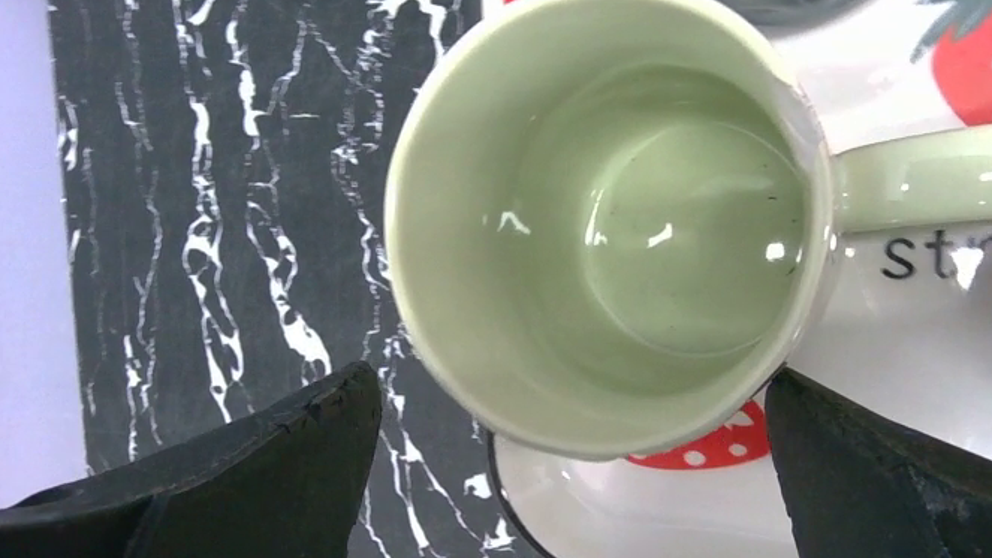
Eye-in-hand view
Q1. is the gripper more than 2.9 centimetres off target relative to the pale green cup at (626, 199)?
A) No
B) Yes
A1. A

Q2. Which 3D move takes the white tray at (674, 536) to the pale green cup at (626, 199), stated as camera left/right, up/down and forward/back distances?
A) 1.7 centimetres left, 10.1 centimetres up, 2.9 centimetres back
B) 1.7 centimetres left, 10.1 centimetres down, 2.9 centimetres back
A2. A

